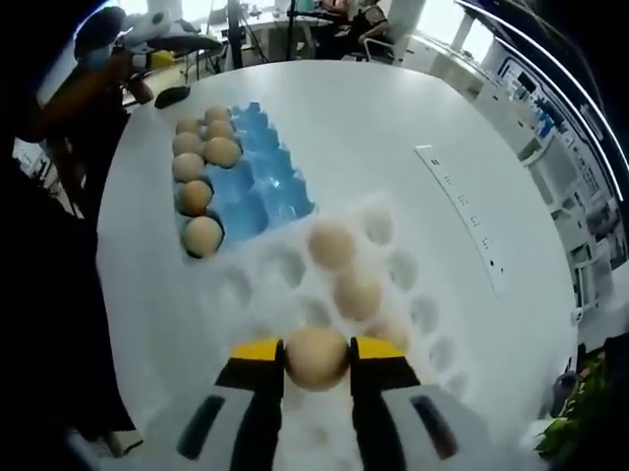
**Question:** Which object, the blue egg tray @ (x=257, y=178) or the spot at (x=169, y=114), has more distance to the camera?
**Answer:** spot at (x=169, y=114)

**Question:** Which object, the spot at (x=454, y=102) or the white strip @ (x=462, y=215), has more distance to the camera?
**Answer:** spot at (x=454, y=102)

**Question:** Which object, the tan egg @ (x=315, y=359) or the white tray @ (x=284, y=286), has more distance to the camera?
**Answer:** white tray

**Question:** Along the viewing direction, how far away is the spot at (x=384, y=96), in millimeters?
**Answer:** 388

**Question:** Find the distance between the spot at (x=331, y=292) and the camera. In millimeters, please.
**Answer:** 176

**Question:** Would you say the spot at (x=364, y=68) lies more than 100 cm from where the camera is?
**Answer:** No

